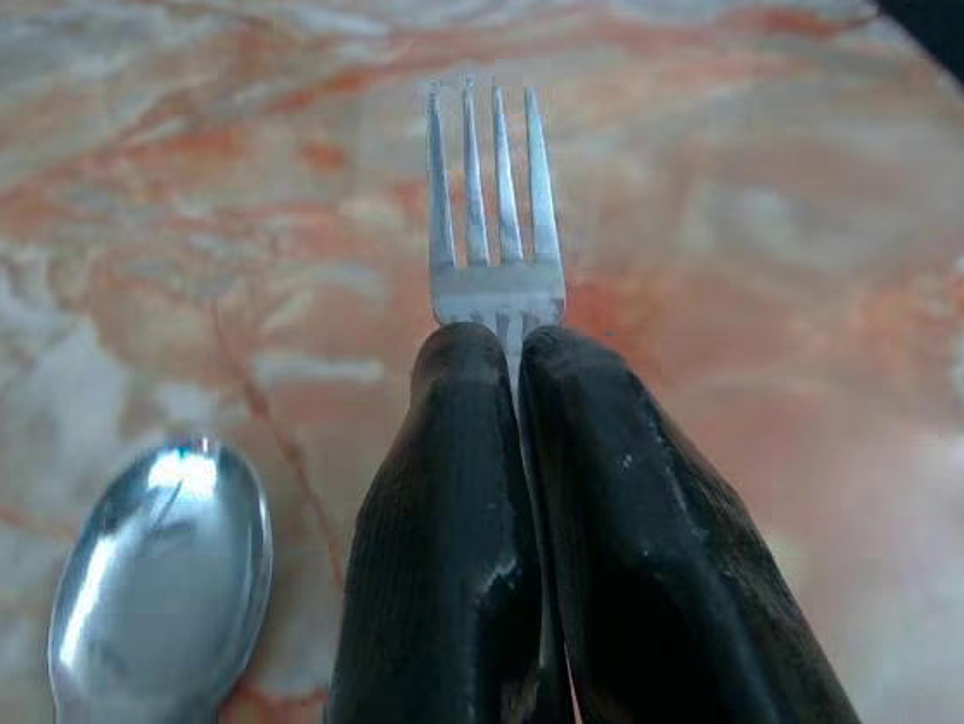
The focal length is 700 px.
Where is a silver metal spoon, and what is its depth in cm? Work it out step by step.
Position in the image: (165, 586)
Endpoints: (61, 580), (270, 580)
Apparent size = 270 − 61 = 209 px
True size ≈ 3.7 cm
Depth = focal length × true size / apparent size = 700 × 3.7 / 209 = 12.4 cm
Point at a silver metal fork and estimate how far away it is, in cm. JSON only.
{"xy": [511, 295], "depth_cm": 11.9}
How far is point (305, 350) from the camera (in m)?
0.19
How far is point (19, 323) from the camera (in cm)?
20.6
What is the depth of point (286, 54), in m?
0.36
